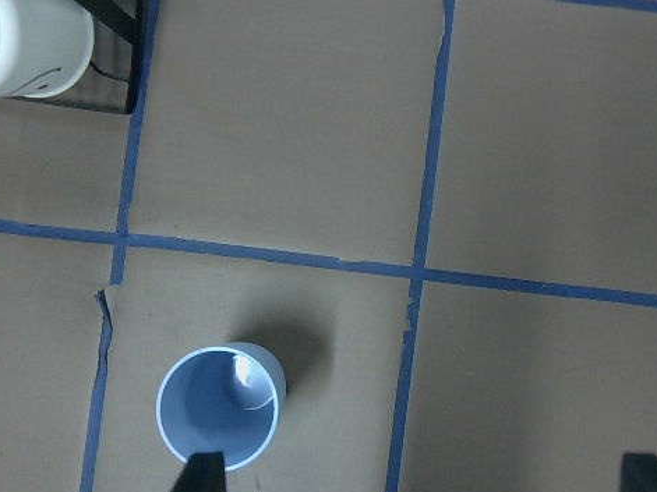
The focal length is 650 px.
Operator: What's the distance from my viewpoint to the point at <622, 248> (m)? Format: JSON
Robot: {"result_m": 0.506}
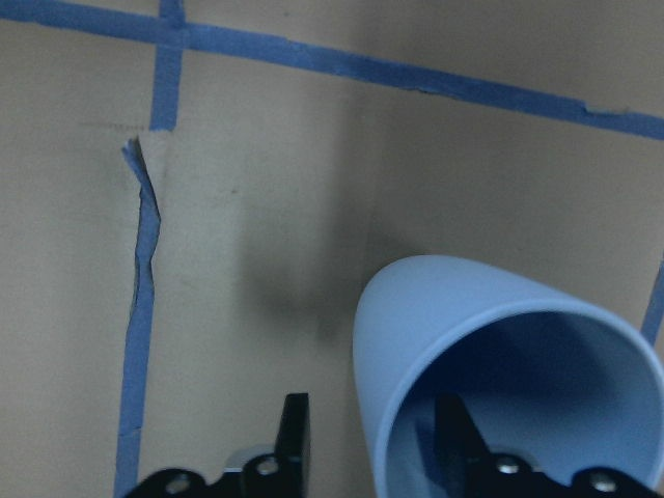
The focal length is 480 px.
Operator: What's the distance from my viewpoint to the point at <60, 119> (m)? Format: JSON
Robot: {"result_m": 0.188}
